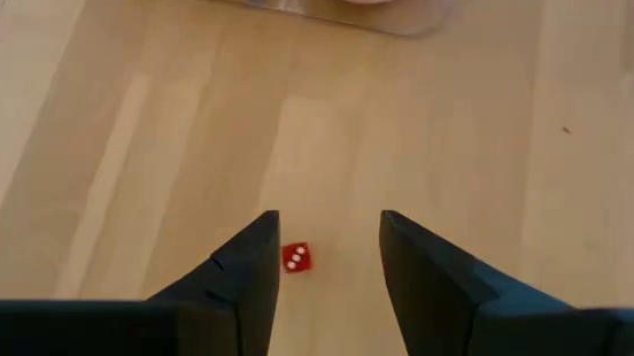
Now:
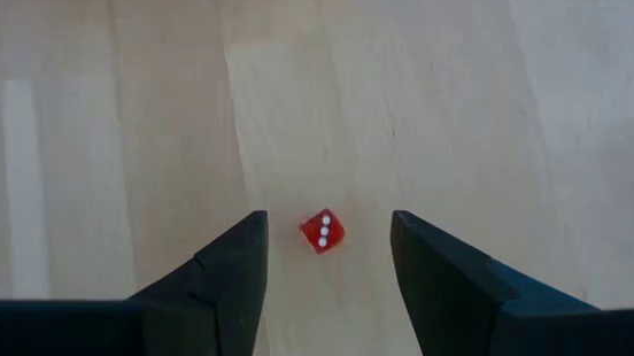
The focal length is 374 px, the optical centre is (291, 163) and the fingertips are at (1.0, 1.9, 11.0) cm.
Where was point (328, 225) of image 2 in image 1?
[301, 254]
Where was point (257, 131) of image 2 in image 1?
[282, 168]
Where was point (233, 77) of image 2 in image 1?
[282, 121]
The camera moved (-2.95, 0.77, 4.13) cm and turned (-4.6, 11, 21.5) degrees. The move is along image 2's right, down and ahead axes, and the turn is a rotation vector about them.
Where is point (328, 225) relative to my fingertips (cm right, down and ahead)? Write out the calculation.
Match in image 1: (301, 254)
Lens distortion: small
Without the rotation = (301, 254) rotated by (4.6, -11, -21.5) degrees = (258, 227)
Parallax in x = 258 - 328 = -70 px
Pixels from centre = 258 - 291 = -33 px
Depth = (focal length * move right - pixels from centre * move ahead) / parallax = (374 * (-2.95) - (-33) * 4.13) / (-70) = (-1103.3 - (-136.29)) / (-70) = -967.01 / (-70) = 13.8 cm
Right of the camera = (x - centre x) * depth / focal length = (328 - 291) * 13.8 / 374 = 1.4 cm
Down from the camera = (y - centre y) * depth / focal length = (225 - 163) * 13.8 / 374 = 2.3 cm
From the fingertips = (right, down, depth) - fingertips = (1.4, 2.3, 13.8) - (1.0, 1.9, 11.0) = (0.4, 0.4, 2.8) cm
Between the fingers? no
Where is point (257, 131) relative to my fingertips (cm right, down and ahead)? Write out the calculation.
Match in image 1: (282, 168)
Lens distortion: small
Without the rotation = (282, 168) rotated by (4.6, -11, -21.5) degrees = (207, 155)
Parallax in x = 207 - 257 = -50 px
Pixels from centre = 207 - 291 = -84 px
Depth = (focal length * move right - pixels from centre * move ahead) / parallax = (374 * (-2.95) - (-84) * 4.13) / (-50) = (-1103.3 - (-346.92)) / (-50) = -756.38 / (-50) = 15.1 cm
Right of the camera = (x - centre x) * depth / focal length = (257 - 291) * 15.1 / 374 = -1.4 cm
Down from the camera = (y - centre y) * depth / focal length = (131 - 163) * 15.1 / 374 = -1.3 cm
From the fingertips = (right, down, depth) - fingertips = (-1.4, -1.3, 15.1) - (1.0, 1.9, 11.0) = (-2.4, -3.2, 4.1) cm
Between the fingers? no
